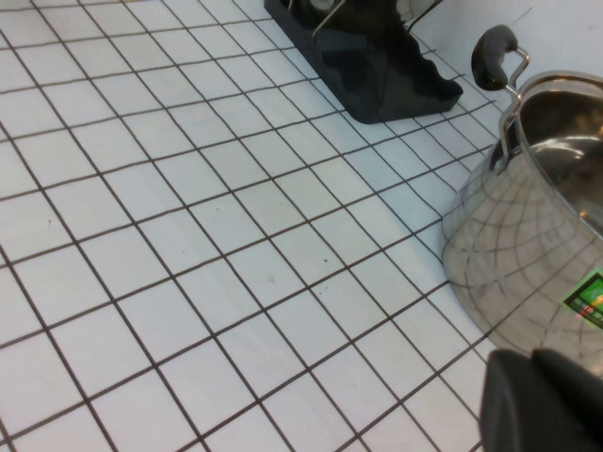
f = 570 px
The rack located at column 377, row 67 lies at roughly 0.604m from the camera.
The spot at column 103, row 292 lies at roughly 0.345m from the camera.
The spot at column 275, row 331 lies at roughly 0.368m from the camera.
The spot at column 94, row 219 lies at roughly 0.375m from the camera.
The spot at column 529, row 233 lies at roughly 0.366m from the camera.
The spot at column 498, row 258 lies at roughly 0.395m from the camera.
